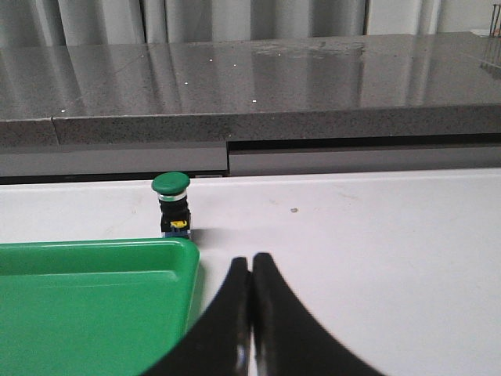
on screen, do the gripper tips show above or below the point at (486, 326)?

above

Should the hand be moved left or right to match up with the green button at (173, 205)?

left

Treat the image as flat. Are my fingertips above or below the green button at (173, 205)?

below

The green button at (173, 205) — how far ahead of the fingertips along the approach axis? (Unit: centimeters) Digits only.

25.7

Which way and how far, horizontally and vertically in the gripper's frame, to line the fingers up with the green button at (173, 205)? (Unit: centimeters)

left by 8.0; down by 9.1

